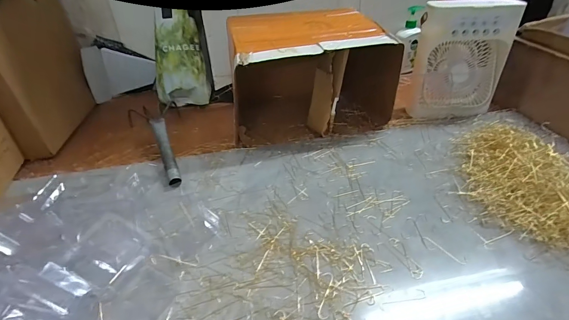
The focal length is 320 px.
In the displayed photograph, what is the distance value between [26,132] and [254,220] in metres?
0.526

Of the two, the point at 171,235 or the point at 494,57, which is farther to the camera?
the point at 494,57

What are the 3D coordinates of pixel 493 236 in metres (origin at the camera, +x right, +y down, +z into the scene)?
(0.312, 0.115, 0.483)

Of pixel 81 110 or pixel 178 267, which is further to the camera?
pixel 81 110

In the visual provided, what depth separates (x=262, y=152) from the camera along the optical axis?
26.73 inches

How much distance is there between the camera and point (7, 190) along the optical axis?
2.007 feet

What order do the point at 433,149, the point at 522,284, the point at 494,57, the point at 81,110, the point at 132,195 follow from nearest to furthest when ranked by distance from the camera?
1. the point at 522,284
2. the point at 132,195
3. the point at 433,149
4. the point at 494,57
5. the point at 81,110

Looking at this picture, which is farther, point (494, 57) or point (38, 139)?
point (494, 57)

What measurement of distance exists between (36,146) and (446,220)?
0.811 meters

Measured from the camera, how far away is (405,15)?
1020 mm

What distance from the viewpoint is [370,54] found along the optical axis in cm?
73.9

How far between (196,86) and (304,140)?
1.110 ft

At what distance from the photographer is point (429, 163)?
639mm

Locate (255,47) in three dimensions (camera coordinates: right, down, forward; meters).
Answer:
(-0.056, -0.214, 0.618)

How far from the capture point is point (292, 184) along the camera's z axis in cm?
59.0

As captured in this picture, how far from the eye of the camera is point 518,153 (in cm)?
57.3

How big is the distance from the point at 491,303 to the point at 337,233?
209 mm

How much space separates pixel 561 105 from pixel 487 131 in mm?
236

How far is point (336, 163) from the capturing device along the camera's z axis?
639 mm

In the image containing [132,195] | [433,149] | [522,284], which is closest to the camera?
[522,284]

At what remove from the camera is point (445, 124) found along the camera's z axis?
76.1cm

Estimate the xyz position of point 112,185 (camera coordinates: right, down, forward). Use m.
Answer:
(-0.310, 0.046, 0.582)

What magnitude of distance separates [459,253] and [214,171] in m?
0.438
